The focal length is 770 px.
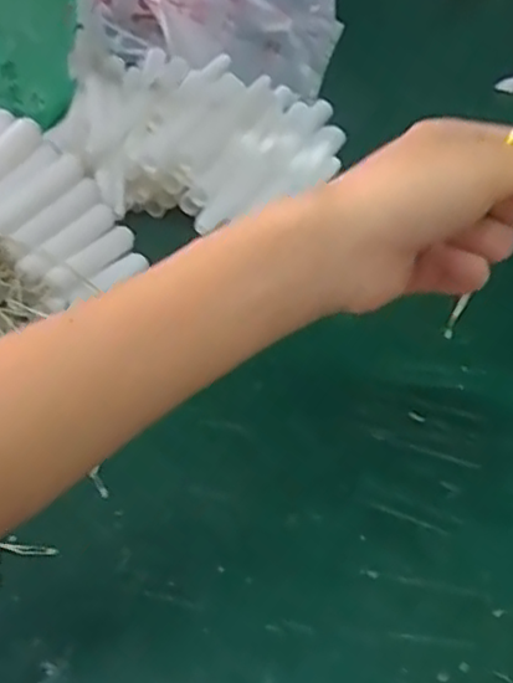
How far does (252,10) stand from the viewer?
771mm

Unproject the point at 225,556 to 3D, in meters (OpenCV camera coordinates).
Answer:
(-0.017, 0.119, 0.413)

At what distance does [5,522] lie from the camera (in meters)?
0.288

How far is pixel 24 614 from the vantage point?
1.259 ft

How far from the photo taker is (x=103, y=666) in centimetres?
36.6

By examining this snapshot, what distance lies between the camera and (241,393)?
0.501m

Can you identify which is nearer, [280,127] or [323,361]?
[323,361]

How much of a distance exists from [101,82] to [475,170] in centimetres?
41.2

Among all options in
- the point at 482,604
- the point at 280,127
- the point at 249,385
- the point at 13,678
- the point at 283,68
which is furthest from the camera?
the point at 283,68

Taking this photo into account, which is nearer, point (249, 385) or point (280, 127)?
point (249, 385)

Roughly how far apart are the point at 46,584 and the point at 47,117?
44.1 centimetres

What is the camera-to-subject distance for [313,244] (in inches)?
11.35

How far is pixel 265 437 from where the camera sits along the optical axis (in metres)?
0.478

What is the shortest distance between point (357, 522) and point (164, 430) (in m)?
0.131

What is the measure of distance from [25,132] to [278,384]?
0.248m

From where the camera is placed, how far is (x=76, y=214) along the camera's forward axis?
0.548m

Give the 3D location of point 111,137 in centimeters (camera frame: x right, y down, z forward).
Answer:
(-11.5, -15.9, 61.7)

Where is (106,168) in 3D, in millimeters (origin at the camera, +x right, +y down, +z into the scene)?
(-115, -130, 594)

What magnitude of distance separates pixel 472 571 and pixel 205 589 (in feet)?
0.467

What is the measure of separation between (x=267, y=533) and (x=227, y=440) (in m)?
0.071

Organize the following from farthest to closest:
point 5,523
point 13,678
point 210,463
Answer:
1. point 210,463
2. point 13,678
3. point 5,523

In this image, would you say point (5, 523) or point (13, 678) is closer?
point (5, 523)

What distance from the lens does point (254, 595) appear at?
39.4cm
